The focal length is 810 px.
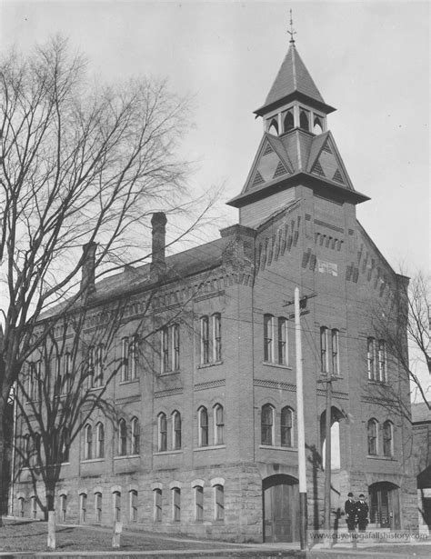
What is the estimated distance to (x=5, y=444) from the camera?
45.2 m

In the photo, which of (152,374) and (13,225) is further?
(152,374)

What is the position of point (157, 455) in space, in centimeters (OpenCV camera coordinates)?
(-255, 780, 3566)

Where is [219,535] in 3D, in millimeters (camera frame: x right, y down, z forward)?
(157, 9867, 31016)

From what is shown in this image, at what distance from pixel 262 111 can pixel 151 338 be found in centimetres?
1313

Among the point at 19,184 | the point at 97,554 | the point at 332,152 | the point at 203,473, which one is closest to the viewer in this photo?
the point at 97,554

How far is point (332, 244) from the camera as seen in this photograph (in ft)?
124

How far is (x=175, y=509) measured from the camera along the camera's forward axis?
3406 cm

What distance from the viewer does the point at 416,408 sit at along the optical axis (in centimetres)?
5331

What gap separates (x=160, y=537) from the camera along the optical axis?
1194 inches

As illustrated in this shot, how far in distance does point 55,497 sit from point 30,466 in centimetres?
306

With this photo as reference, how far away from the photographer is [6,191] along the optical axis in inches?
1038

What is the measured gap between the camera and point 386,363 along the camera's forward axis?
129 ft

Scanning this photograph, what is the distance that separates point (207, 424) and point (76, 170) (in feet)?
40.8

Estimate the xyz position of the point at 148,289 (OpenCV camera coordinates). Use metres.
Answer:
(-3.12, 0.47, 37.62)

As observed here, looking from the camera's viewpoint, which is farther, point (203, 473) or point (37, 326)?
point (37, 326)

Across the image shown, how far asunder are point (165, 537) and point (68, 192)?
1385 centimetres

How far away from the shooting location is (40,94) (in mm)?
26781

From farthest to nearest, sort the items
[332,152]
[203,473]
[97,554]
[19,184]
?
[332,152], [203,473], [19,184], [97,554]

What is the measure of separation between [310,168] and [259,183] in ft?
9.34

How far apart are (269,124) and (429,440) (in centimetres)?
1974

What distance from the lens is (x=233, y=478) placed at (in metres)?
31.2
